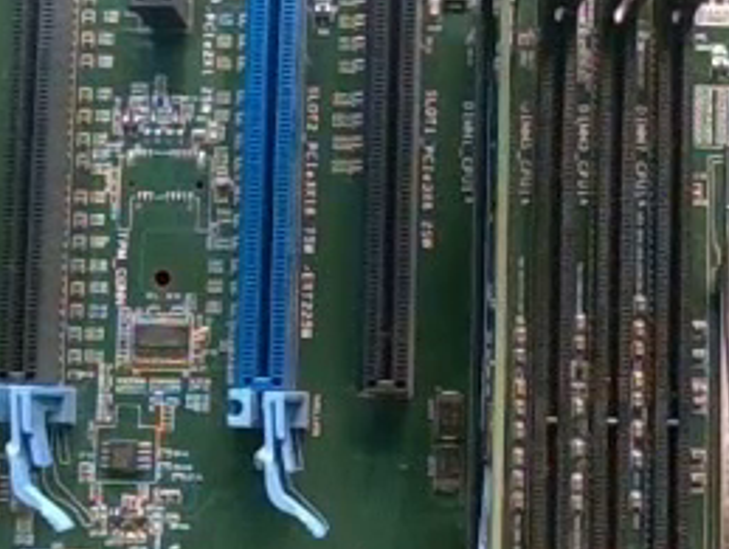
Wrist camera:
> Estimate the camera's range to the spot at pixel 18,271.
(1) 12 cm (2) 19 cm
2
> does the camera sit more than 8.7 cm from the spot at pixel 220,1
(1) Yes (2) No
1
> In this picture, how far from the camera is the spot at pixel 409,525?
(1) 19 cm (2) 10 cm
1
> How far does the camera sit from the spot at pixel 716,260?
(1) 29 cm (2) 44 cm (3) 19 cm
3
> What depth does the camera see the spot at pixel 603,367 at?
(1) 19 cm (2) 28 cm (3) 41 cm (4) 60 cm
1
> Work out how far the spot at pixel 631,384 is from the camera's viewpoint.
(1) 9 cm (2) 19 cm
2
